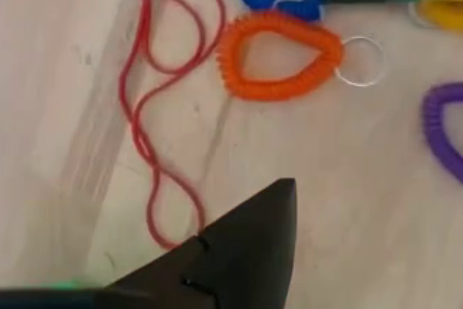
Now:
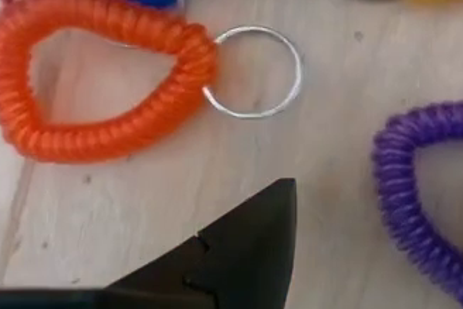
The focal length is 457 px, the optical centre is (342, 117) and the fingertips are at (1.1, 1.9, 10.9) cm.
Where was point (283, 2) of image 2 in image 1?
[378, 24]
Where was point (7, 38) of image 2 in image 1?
[234, 34]
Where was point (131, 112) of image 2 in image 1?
[293, 77]
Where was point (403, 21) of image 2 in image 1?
[443, 40]
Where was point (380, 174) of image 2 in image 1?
[423, 116]
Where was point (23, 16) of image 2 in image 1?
[247, 25]
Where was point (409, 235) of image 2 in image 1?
[437, 148]
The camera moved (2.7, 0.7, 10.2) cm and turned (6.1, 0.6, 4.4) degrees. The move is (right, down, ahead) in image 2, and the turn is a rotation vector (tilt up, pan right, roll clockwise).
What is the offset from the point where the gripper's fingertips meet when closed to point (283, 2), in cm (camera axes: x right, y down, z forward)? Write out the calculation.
Same point in image 1: (378, 24)
Lens distortion: small
Without the rotation = (378, 24) rotated by (-6.1, -0.6, -4.4) degrees = (367, 72)
Disparity in x = 367 - 283 = 84 px
Pixels from centre = 367 - 342 = 25 px
Depth = (focal length · move right - pixels from centre · move ahead) / disparity = (457 · 2.7 - 25 · 10.2) / 84 = (1233.9 - 255) / 84 = 978.9 / 84 = 11.7 cm
Right of the camera = (x - centre x) · depth / focal length = (283 - 342) · 11.7 / 457 = -1.5 cm
Down from the camera = (y - centre y) · depth / focal length = (2 - 117) · 11.7 / 457 = -2.9 cm
Offset = (right, down, depth) - fingertips = (-1.5, -2.9, 11.7) - (1.1, 1.9, 10.9) = (-2.6, -4.8, 0.8) cm
Would closing now pinch that exact spot? no
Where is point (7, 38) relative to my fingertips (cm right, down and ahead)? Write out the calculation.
Same point in image 1: (234, 34)
Lens distortion: small
Without the rotation = (234, 34) rotated by (-6.1, -0.6, -4.4) degrees = (226, 92)
Disparity in x = 226 - 7 = 219 px
Pixels from centre = 226 - 342 = -116 px
Depth = (focal length · move right - pixels from centre · move ahead) / disparity = (457 · 2.7 - (-116) · 10.2) / 219 = (1233.9 - (-1183.2)) / 219 = 2417.1 / 219 = 11.0 cm
Right of the camera = (x - centre x) · depth / focal length = (7 - 342) · 11.0 / 457 = -8.1 cm
Down from the camera = (y - centre y) · depth / focal length = (38 - 117) · 11.0 / 457 = -1.9 cm
Offset = (right, down, depth) - fingertips = (-8.1, -1.9, 11.0) - (1.1, 1.9, 10.9) = (-9.2, -3.8, 0.1) cm
Would closing now pinch that exact spot? no
